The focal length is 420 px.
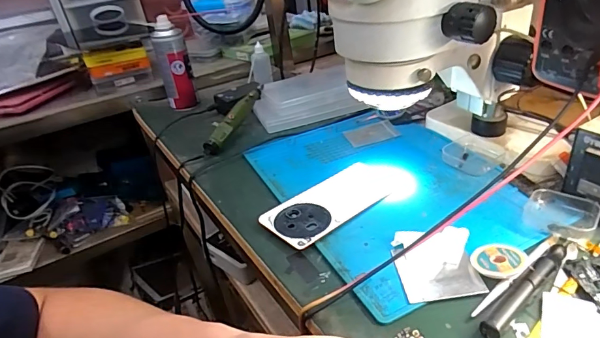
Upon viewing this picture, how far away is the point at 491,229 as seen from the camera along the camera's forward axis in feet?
1.31

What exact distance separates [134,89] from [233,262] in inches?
17.60

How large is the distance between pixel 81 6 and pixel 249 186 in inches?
28.11

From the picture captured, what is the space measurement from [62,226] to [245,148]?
19.74 inches

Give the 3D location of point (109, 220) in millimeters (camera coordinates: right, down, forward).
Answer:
(-394, 109, 908)

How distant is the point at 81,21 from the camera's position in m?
0.99

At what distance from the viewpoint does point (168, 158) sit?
25.61 inches

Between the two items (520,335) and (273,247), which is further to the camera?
(273,247)

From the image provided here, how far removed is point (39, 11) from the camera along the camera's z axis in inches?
40.72

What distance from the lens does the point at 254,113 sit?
0.72 m

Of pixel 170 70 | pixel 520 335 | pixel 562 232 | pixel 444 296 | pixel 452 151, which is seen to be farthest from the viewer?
pixel 170 70

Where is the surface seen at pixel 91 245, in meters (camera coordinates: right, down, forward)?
(-0.423, 0.158, 0.891)

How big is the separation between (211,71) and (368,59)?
56.8 cm

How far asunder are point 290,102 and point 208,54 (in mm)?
373

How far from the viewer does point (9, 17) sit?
1030 mm

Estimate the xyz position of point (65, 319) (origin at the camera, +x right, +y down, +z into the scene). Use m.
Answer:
(-0.188, 0.122, 0.352)

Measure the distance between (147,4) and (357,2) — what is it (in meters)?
0.91

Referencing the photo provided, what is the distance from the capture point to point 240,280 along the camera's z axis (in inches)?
23.43

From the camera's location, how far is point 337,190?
1.581 feet

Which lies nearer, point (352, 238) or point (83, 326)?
point (83, 326)

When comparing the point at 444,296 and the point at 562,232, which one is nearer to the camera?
the point at 444,296

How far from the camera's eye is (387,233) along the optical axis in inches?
16.22

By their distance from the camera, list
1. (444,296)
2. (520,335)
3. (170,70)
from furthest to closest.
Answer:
1. (170,70)
2. (444,296)
3. (520,335)
